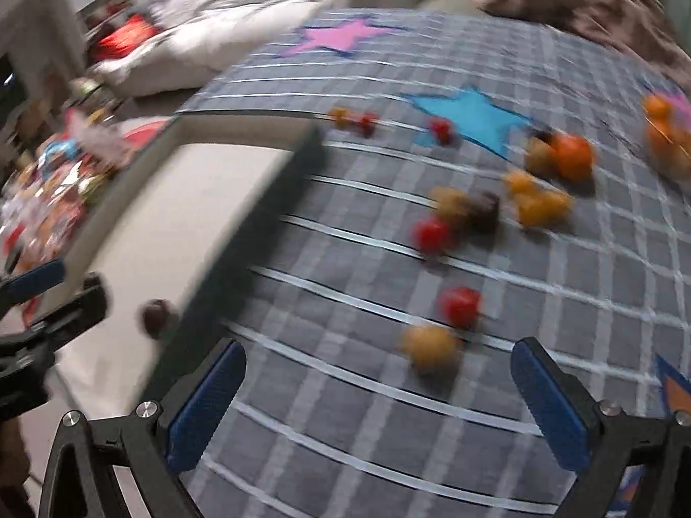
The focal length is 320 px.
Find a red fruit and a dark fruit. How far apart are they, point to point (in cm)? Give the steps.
Red fruit: at (461, 304), depth ≈ 15.8 cm
Dark fruit: at (156, 314), depth ≈ 16.7 cm
Gap across the image ≈ 18.6 cm
Depth gap = 16.7 - 15.8 = 0.9 cm
Distance = sqrt(gap across the image^2 + depth gap^2) = sqrt(18.6^2 + 0.9^2) = 18.6 cm
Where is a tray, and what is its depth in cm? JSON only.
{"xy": [180, 219], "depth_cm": 23.7}
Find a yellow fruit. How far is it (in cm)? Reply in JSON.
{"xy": [430, 346], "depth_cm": 14.5}
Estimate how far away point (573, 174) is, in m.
0.205
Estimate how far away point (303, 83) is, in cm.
34.4
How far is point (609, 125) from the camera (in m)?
0.255
